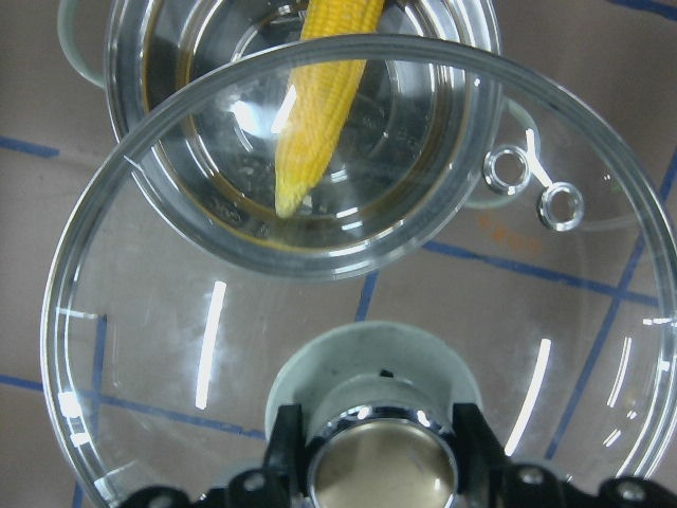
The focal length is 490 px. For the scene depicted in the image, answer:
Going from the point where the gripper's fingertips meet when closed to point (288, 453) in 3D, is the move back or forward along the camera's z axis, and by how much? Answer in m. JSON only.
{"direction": "back", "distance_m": 0.034}

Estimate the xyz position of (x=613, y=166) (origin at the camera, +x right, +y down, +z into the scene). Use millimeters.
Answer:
(100, -32, 180)

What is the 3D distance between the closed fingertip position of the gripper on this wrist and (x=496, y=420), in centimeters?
39.7

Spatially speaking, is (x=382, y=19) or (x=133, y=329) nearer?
(x=382, y=19)

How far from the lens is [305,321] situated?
48.1cm

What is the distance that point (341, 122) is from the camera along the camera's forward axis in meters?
0.358

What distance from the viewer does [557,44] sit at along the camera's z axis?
412 millimetres

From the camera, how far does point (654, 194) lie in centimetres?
18.0

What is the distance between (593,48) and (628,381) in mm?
323

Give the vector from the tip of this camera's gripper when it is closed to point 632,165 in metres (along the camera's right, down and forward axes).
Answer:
(0.094, -0.090, 0.019)

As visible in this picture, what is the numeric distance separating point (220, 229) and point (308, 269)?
6.7cm

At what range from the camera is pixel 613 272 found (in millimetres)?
466

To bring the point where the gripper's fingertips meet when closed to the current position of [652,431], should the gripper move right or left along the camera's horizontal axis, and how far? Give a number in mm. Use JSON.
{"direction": "right", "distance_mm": 112}

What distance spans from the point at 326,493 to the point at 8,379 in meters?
0.504

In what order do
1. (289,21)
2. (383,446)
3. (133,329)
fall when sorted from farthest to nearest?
(133,329) → (289,21) → (383,446)

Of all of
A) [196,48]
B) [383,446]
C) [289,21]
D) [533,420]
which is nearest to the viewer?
[383,446]

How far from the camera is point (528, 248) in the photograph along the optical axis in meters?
0.460

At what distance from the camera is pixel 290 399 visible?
0.157 meters

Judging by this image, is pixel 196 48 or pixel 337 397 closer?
pixel 337 397

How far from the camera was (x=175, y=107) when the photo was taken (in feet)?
0.560

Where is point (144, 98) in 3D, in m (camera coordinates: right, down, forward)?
(-0.124, -0.098, 0.311)

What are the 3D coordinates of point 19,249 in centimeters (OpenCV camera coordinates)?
(-30.4, -0.5, 46.4)

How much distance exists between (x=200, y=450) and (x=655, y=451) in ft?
1.277

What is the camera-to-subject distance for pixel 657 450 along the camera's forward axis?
0.195 m

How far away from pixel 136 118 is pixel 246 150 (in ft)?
0.237

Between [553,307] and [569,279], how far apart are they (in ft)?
0.100

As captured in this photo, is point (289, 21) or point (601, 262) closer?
point (289, 21)
